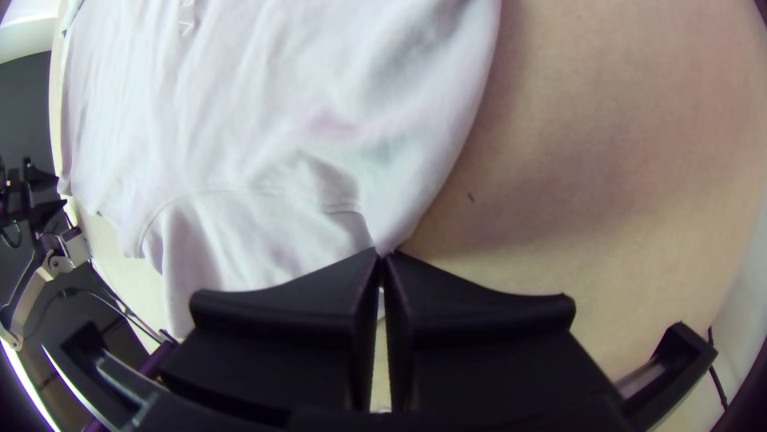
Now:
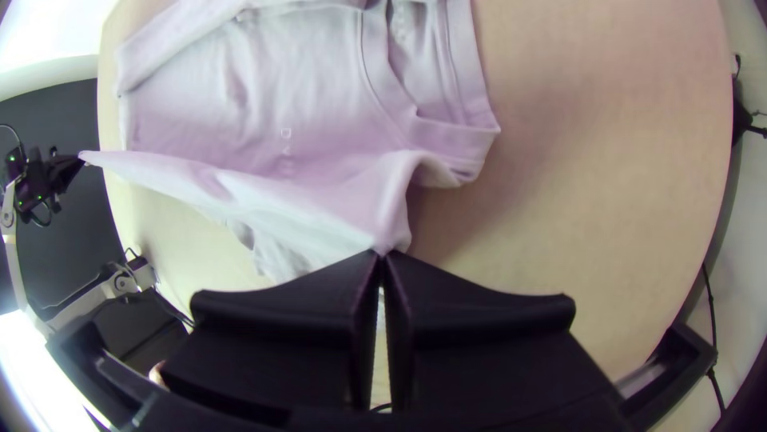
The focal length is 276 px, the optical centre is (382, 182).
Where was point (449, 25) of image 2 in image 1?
out of view
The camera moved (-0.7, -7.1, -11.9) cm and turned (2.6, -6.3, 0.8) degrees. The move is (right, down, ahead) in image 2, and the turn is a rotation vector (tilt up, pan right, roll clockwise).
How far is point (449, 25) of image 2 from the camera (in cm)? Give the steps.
Same point in image 1: out of view, so can't triangulate
Depth by eye ~ 16.0 cm
